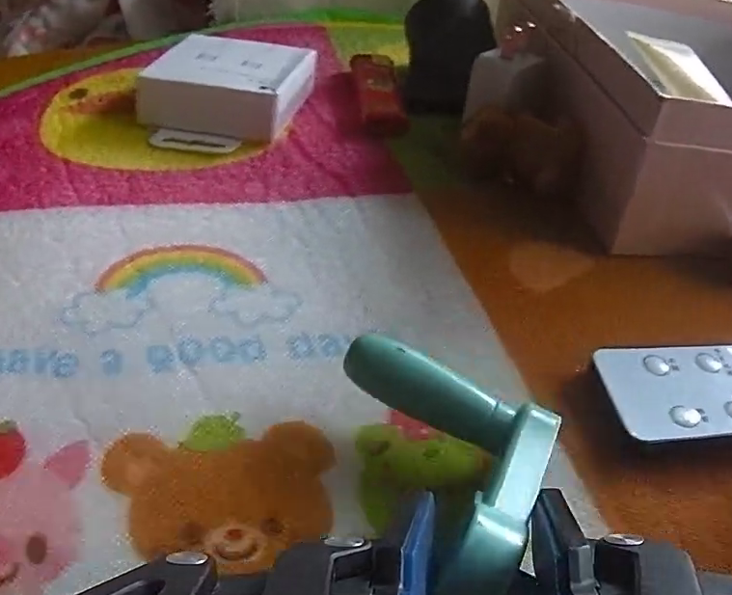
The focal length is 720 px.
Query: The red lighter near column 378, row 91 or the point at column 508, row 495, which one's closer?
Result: Should be the point at column 508, row 495.
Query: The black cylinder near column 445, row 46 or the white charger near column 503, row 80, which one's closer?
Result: Should be the white charger.
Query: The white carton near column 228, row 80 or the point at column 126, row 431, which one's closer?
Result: Should be the point at column 126, row 431.
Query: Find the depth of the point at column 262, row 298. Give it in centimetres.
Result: Estimated at 22.7 centimetres.
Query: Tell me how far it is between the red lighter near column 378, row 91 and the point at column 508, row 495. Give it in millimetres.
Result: approx 254 millimetres
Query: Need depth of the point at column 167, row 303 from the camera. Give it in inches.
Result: 8.6 inches.
